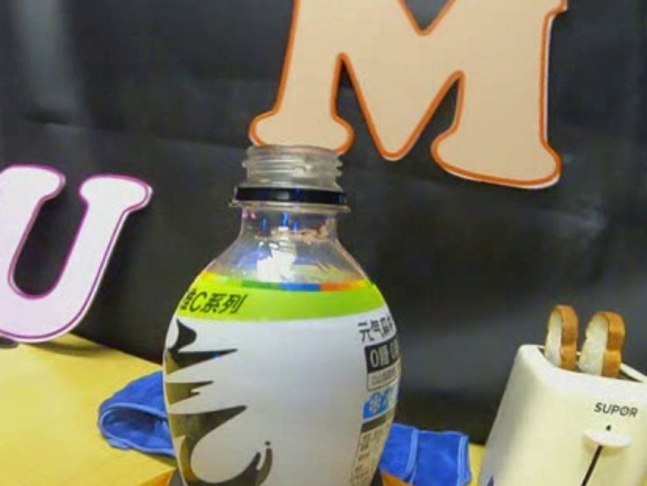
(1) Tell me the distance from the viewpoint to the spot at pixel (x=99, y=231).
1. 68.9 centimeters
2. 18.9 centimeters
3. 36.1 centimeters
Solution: 1.
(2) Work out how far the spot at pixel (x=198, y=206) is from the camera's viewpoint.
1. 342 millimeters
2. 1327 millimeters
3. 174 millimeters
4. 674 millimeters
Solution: 4.
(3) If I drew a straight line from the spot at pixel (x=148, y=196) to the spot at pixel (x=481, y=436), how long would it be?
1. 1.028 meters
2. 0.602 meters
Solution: 2.
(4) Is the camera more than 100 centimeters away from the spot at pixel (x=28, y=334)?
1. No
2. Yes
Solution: 1.
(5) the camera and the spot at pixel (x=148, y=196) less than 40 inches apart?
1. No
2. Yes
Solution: 2.
